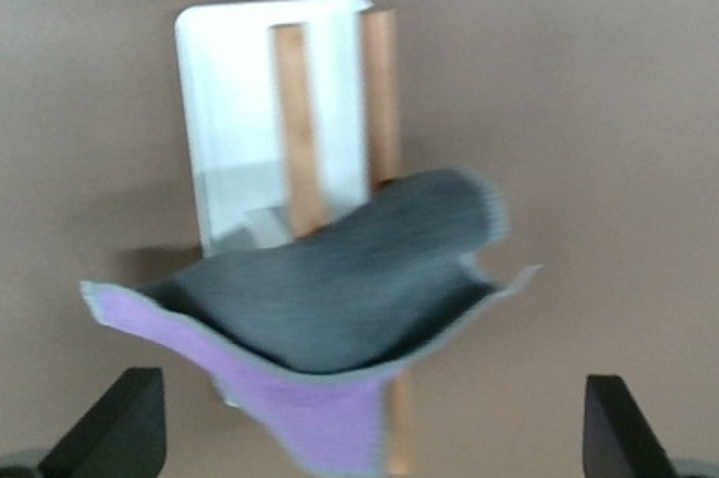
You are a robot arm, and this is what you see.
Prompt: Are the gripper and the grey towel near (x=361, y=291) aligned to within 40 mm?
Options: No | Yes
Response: Yes

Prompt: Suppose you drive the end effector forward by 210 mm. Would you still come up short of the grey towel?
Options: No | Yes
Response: No

